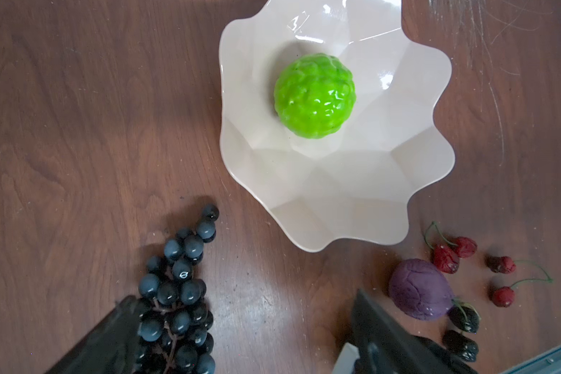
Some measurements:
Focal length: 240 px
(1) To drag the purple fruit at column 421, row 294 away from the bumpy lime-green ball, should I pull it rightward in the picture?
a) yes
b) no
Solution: a
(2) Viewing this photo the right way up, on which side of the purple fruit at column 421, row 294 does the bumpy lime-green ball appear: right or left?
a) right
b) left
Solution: b
